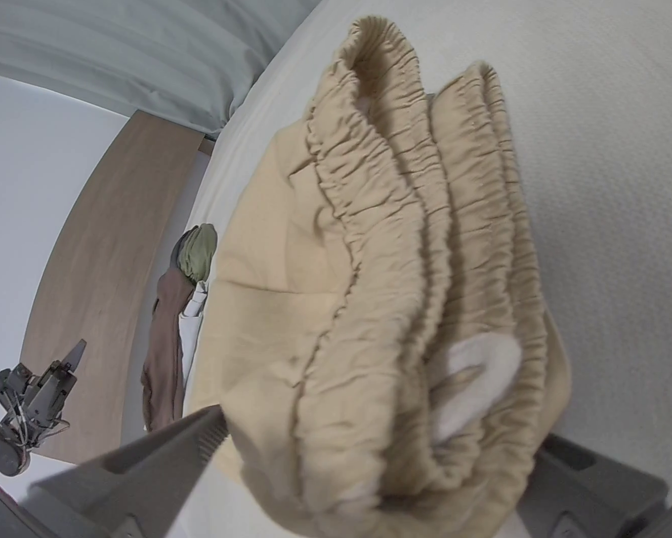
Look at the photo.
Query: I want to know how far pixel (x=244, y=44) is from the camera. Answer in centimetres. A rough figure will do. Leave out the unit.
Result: 84
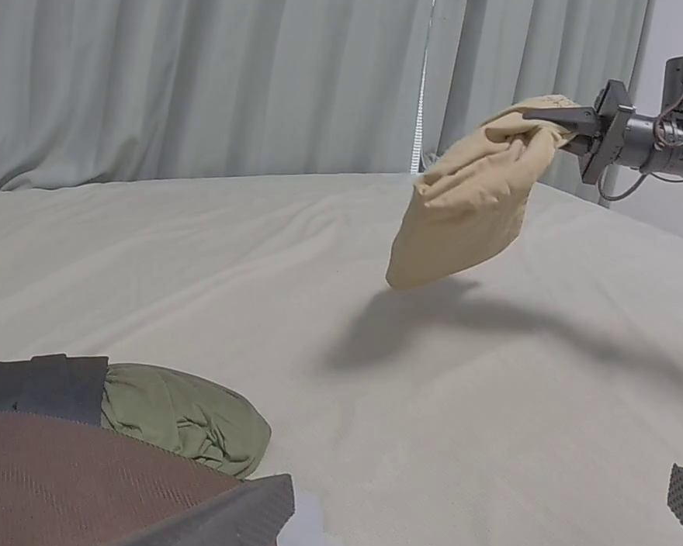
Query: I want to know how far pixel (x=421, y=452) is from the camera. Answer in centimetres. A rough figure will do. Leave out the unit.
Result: 31
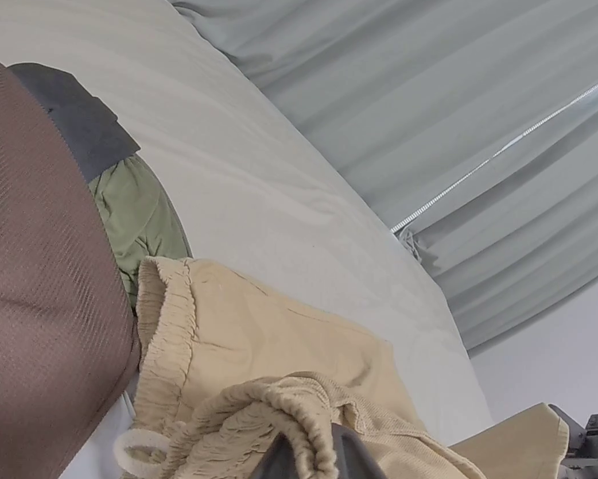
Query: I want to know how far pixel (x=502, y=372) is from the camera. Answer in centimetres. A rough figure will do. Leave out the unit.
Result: 171
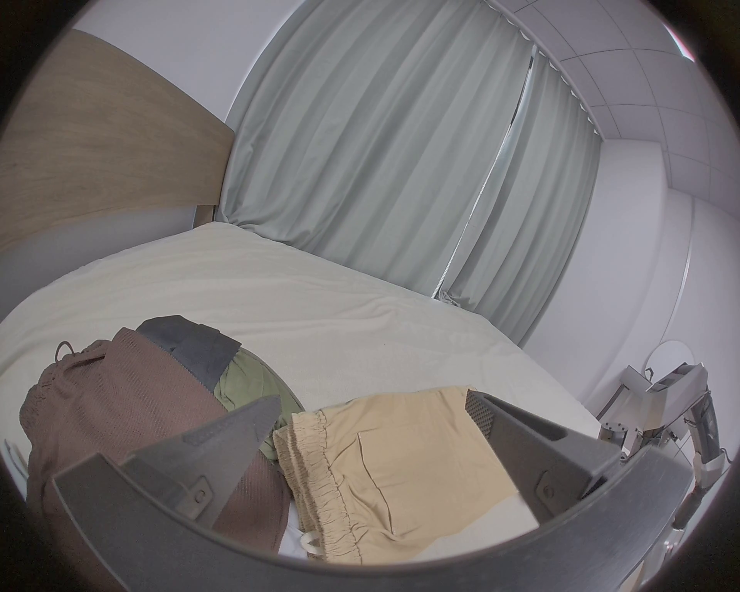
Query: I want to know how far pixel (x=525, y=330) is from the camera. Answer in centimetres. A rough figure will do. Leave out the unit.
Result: 168
